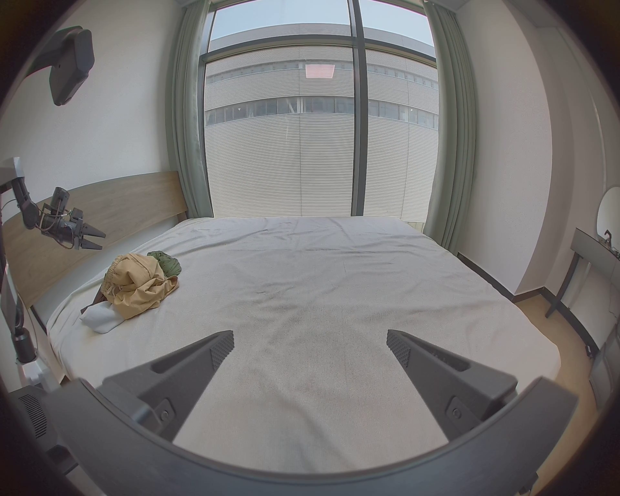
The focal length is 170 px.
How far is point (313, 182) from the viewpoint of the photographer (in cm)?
144.7

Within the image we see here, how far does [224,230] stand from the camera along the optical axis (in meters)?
1.057

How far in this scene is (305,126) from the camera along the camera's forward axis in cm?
124.6

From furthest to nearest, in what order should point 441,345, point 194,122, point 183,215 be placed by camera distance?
point 183,215
point 194,122
point 441,345

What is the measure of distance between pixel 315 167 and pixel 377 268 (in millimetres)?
1124

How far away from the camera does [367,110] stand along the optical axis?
1.045m

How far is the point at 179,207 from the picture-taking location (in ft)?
4.146

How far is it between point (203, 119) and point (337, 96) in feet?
4.096

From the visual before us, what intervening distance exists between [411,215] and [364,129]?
88.4cm

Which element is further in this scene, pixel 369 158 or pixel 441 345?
pixel 369 158

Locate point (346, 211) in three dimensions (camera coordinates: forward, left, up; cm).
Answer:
(154.9, -35.3, 35.4)

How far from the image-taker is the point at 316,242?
869mm

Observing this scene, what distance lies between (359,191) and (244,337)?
1327mm

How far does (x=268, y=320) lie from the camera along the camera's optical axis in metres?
0.404

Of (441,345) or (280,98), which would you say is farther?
(280,98)

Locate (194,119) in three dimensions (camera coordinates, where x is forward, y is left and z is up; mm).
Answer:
(1018, 972, 1089)

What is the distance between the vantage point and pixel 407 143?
3.850 feet

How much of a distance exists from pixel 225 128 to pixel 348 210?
1397 millimetres

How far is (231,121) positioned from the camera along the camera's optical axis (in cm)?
120.2

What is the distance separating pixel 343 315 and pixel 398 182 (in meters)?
1.377

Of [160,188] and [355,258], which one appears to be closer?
[355,258]

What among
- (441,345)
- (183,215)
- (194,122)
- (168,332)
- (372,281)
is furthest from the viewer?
(183,215)

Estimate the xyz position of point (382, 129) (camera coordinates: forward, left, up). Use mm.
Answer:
(1152, -610, 994)
